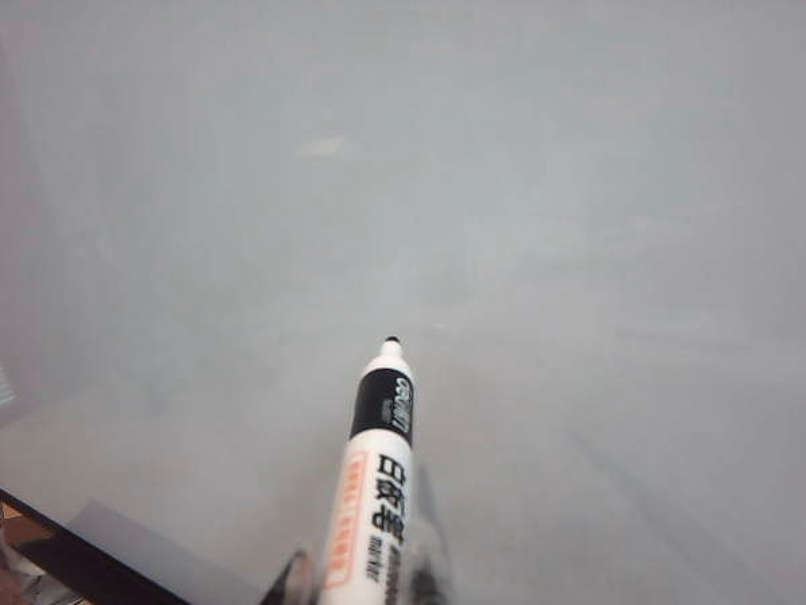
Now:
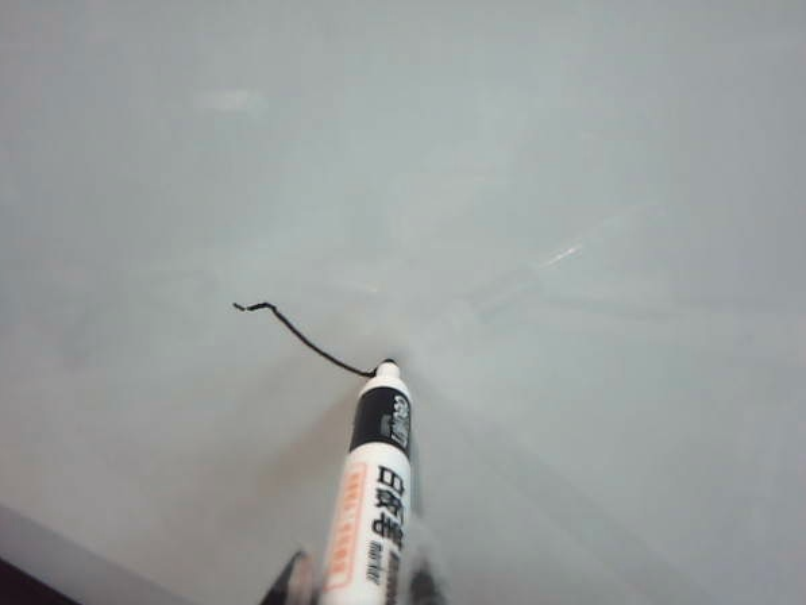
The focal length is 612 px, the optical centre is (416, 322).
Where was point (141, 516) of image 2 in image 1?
[258, 496]
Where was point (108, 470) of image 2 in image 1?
[233, 451]
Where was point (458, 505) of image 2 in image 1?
[562, 463]
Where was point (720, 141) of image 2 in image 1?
[801, 107]
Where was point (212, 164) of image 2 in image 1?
[357, 162]
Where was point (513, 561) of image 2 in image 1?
[614, 516]
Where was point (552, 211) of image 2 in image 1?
[655, 178]
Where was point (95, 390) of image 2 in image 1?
[231, 374]
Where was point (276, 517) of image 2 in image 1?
hidden
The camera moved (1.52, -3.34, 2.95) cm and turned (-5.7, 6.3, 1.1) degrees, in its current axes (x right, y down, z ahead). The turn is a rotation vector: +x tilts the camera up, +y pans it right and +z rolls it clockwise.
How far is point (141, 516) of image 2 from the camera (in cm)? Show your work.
Same point in image 1: (258, 496)
Lens distortion: small
Without the rotation = (258, 496) rotated by (5.7, -6.3, -1.1) degrees = (191, 440)
Disparity in y = 440 − 516 = -76 px
Pixels from centre = 440 − 322 = 118 px
Depth = (focal length × move down − pixels from centre × move ahead) ÷ disparity = (612 × (-3.34) − 118 × 2.95) ÷ (-76) = (-2044.08 − 348.1) ÷ (-76) = -2392.18 ÷ (-76) = 31.5 cm
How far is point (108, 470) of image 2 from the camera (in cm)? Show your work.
Same point in image 1: (233, 451)
Lens distortion: small
Without the rotation = (233, 451) rotated by (5.7, -6.3, -1.1) degrees = (163, 396)
Disparity in y = 396 − 470 = -74 px
Pixels from centre = 396 − 322 = 74 px
Depth = (focal length × move down − pixels from centre × move ahead) ÷ disparity = (612 × (-3.34) − 74 × 2.95) ÷ (-74) = (-2044.08 − 218.3) ÷ (-74) = -2262.38 ÷ (-74) = 30.6 cm
